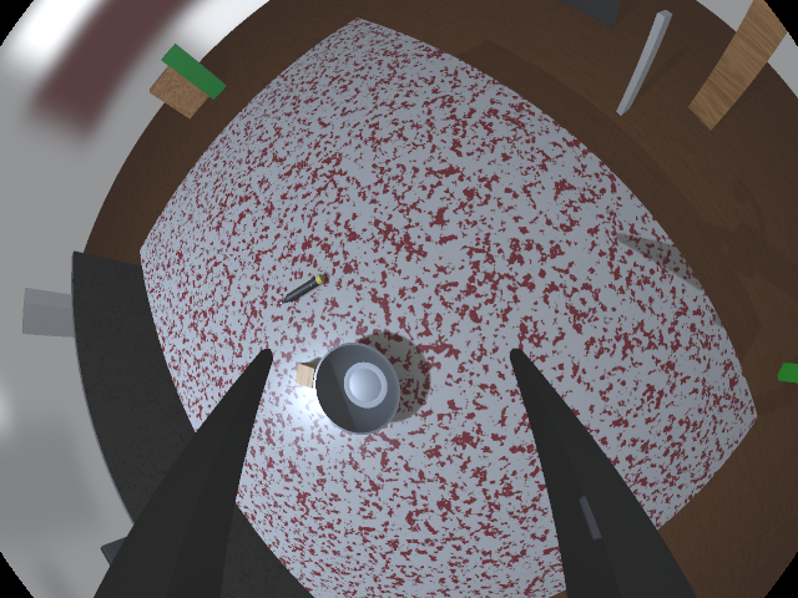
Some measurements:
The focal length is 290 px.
Which of the bowl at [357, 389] and the spot at [337, 201] is closer to the fingertips of the robot arm?
the bowl
How far across, left or right, is the marker from the jaws? I need it in mm.
137 mm to the left
Which way to the block from the tool tip, left or right?
left
Robot, how far forward along the gripper's axis is the marker from your fingertips? I need it in mm.
285 mm
How much more must the gripper move forward for its fingers to be level with the spot at [575, 196]? I need it in mm.
276 mm
How far past the fingertips, in the pointing direction, is the block? I need it in mm.
189 mm
By how much should the gripper move forward to bring its tips level with the spot at [471, 122]? I need it in mm.
397 mm
I need to center on the spot at [471, 122]. Shift left or right?
right
